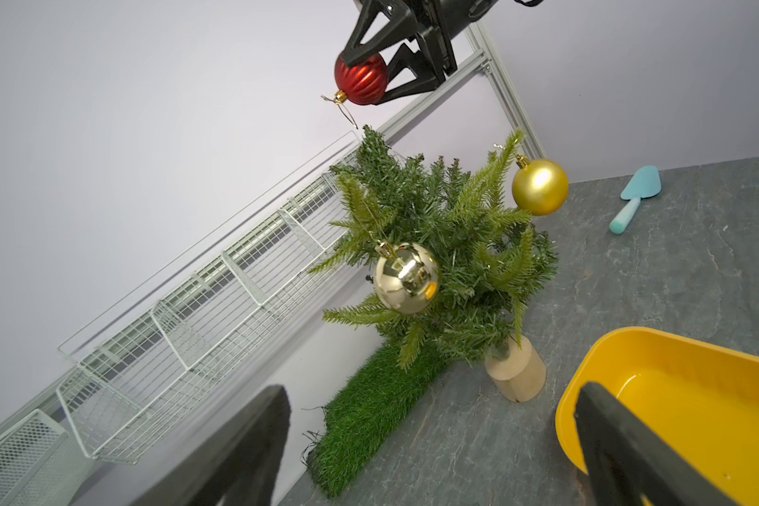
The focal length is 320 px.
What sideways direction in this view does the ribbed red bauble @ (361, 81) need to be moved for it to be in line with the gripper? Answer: right
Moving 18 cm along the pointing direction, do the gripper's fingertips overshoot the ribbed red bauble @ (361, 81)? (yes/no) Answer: no
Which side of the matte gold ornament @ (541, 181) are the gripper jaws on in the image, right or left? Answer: left
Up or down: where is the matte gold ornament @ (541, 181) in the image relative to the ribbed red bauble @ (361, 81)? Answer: down
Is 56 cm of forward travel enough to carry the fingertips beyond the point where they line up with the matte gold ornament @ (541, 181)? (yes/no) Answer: yes
